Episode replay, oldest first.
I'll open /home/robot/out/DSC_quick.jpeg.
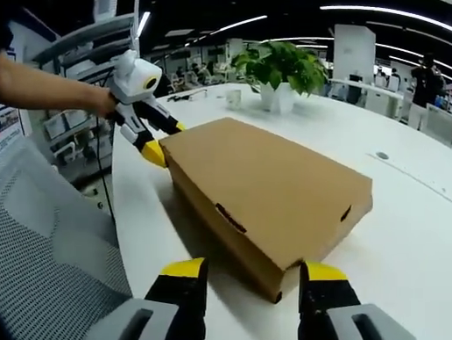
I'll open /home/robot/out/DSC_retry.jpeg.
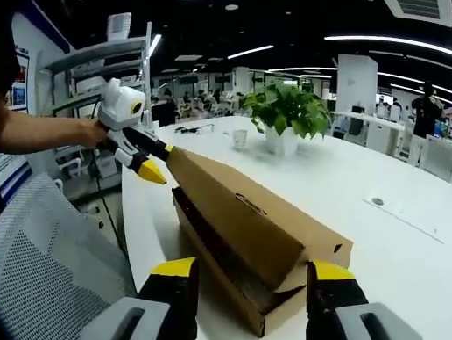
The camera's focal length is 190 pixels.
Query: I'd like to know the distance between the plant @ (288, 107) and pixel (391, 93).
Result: 654 centimetres
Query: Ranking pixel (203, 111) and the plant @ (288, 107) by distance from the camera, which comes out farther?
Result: pixel (203, 111)
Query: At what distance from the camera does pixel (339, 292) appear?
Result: 6 centimetres
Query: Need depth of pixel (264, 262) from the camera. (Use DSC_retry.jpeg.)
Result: 11 centimetres
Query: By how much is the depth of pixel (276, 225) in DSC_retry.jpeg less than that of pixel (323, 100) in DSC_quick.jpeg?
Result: 81 centimetres
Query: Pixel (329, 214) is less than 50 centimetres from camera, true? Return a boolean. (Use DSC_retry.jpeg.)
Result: true
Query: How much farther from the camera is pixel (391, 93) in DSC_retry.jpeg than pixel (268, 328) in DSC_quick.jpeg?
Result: 379 centimetres
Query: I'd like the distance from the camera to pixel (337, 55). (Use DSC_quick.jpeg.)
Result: 390 centimetres
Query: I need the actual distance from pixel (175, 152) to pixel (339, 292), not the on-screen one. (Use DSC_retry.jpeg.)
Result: 29 centimetres
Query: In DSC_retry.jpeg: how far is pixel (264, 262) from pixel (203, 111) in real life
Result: 574 centimetres
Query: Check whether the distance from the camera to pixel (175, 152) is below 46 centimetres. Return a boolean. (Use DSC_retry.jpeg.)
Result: true
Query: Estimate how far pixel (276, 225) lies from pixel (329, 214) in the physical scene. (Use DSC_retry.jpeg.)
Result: 34 centimetres
